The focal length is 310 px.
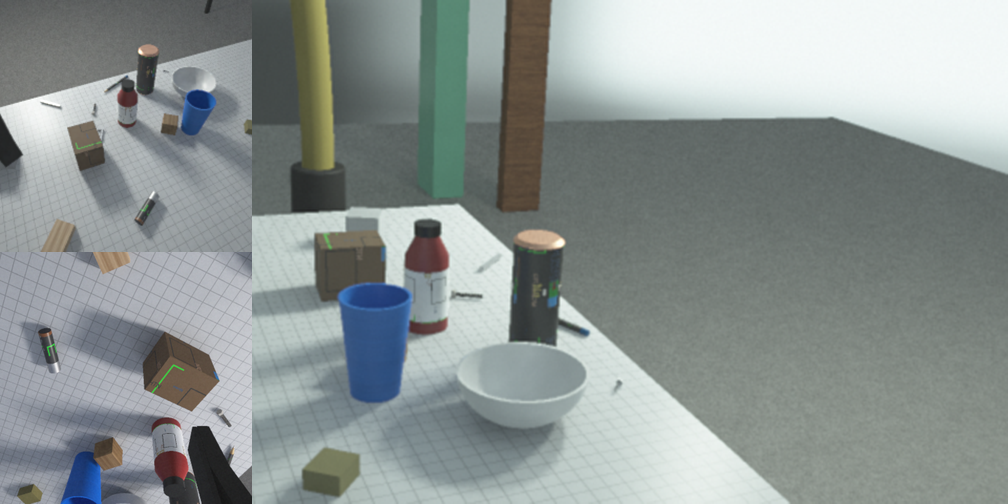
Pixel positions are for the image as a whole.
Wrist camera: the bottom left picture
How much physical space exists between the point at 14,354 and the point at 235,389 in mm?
338

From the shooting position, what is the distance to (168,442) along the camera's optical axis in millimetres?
477

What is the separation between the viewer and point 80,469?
21.00 inches

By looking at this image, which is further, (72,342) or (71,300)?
(72,342)

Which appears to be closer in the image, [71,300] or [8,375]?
[71,300]

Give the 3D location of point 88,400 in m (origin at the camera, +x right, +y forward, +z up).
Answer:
(-0.060, 0.505, -0.037)

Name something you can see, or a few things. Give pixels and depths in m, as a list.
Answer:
- box [178, 372]: 0.392 m
- bolt [221, 414]: 0.506 m
- bottle [169, 455]: 0.455 m
- cup [83, 481]: 0.510 m
- block [108, 454]: 0.523 m
- battery [49, 350]: 0.432 m

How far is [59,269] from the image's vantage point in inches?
15.25

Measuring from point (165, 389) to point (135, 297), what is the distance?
125 mm

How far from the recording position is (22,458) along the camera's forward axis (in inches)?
23.09

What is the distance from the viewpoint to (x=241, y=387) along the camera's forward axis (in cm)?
48.7

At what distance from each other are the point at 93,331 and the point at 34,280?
4.00 inches

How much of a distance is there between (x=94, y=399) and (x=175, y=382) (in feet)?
0.508

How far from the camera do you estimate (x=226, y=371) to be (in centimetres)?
47.1

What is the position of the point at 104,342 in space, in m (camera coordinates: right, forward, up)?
(-0.030, 0.445, 0.050)

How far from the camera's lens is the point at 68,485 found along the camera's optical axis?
20.23 inches

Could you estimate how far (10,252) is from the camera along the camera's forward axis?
1.235 feet

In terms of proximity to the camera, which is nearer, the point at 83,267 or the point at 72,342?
the point at 83,267
